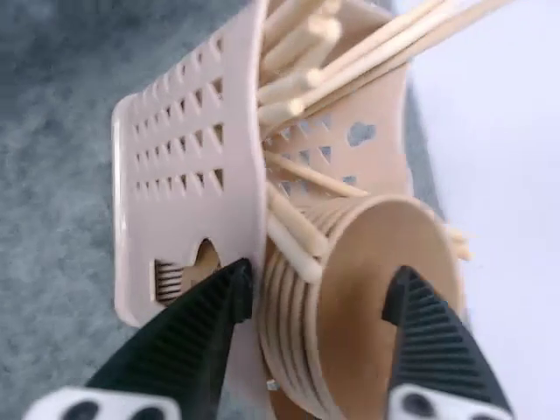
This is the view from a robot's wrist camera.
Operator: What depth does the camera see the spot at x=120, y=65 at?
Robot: Its depth is about 10.4 inches.
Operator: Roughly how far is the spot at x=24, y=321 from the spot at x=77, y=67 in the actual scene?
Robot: They're about 6.0 inches apart.
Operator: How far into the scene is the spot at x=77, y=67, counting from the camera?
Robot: It's roughly 9.8 inches from the lens.
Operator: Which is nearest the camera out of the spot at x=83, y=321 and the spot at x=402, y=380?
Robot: That's the spot at x=402, y=380.
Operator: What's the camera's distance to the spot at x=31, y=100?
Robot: It's 9.1 inches away.
